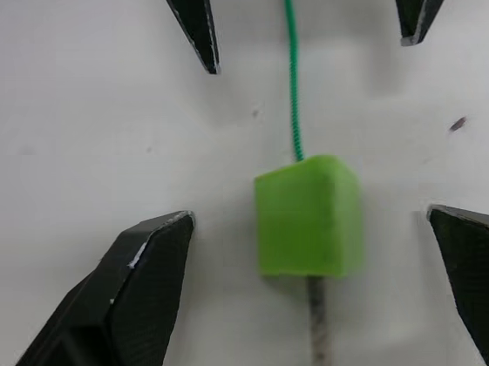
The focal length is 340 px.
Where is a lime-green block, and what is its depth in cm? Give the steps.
Pixel: (309, 206)
Edges: (306, 159), (312, 274)
Span in pixels = √((312 − 306)² + (274 − 159)²) = 115 px
Actual span ≈ 3.0 cm
Depth = focal length × actual span ÷ span in pixels = 340 × 3.0 ÷ 115 = 8.9 cm
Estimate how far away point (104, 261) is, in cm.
6.6
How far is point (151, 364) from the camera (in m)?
0.070
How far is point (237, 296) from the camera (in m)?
0.099
